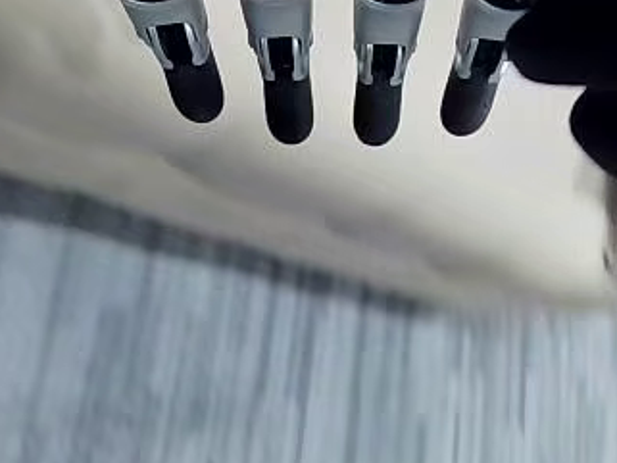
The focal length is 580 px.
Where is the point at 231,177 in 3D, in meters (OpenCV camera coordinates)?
(-0.074, -0.054, 0.591)

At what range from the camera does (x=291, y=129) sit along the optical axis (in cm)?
18.4

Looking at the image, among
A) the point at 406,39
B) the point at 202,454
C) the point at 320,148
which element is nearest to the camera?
the point at 406,39

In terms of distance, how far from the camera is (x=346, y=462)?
0.92m

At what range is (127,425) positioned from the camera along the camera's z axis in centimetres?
73.0

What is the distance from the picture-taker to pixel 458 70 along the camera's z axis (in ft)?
0.50

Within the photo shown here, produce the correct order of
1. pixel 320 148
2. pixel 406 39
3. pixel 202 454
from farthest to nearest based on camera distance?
pixel 202 454
pixel 320 148
pixel 406 39

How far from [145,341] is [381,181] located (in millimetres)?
381

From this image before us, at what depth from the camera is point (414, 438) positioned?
3.242 feet

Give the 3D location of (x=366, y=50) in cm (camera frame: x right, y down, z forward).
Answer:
(1.6, -4.9, 15.7)

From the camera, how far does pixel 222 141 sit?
498 mm

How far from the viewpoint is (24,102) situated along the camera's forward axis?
17.59 inches

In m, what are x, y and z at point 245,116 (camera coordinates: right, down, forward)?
(-0.046, -0.086, 0.443)

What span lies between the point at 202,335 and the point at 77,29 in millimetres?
515

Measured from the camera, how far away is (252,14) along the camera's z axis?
0.470ft

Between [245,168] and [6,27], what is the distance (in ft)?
0.78

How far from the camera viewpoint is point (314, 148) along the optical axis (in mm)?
494

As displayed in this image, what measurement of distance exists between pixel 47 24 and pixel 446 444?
0.92 metres

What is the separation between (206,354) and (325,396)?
0.21 m

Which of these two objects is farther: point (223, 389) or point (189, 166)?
point (223, 389)

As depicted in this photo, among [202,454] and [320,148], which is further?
[202,454]

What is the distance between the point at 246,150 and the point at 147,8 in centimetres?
37.9
